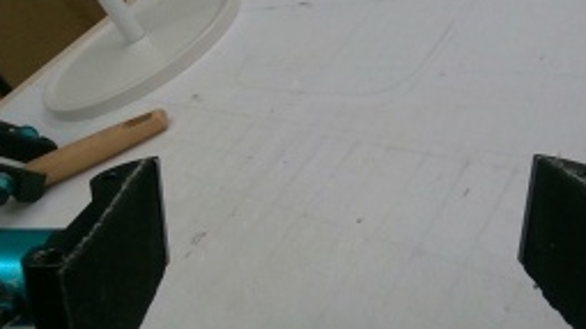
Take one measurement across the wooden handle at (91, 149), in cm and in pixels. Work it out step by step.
Real span ~ 9.3 cm
Edges: (45, 171), (166, 115)
Apparent span = sqrt((166 - 45)**2 + (171 - 115)**2) = 133 px
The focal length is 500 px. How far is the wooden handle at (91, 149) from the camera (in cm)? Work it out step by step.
Depth = focal length * real span / apparent span = 500 * 9.3 / 133 = 35.0 cm
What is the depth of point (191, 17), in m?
0.46
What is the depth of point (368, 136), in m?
0.25
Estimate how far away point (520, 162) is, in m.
0.20
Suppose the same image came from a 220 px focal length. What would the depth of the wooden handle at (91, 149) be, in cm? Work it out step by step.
Depth = focal length * real span / apparent span = 220 * 9.3 / 133 = 15.4 cm
